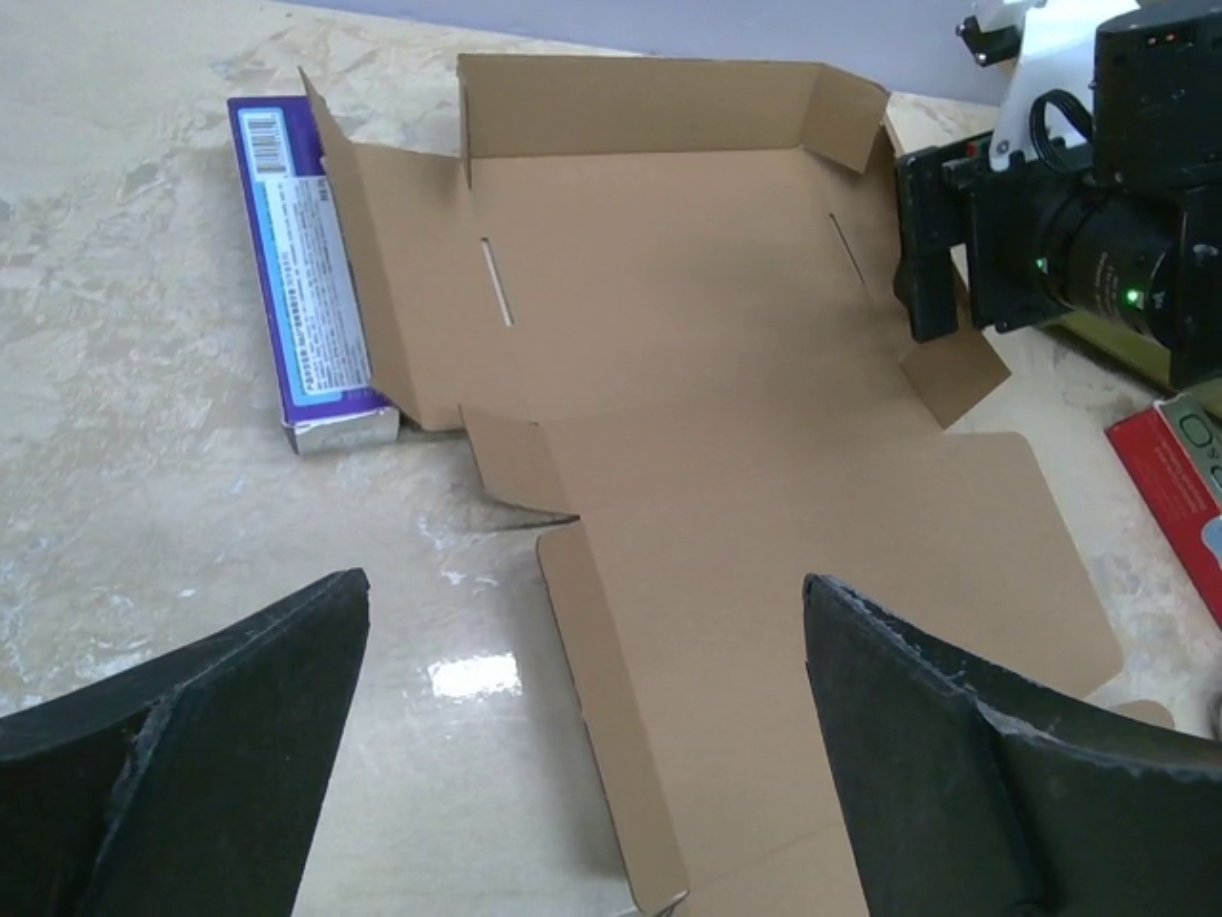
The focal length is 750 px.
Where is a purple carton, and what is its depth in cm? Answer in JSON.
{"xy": [308, 268], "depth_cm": 35.2}
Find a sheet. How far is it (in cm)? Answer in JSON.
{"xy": [764, 383], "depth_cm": 46.1}
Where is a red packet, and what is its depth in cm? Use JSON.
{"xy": [1175, 480], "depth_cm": 50.4}
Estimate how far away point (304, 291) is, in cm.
34.7
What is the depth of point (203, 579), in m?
0.325
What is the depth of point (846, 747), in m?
0.118
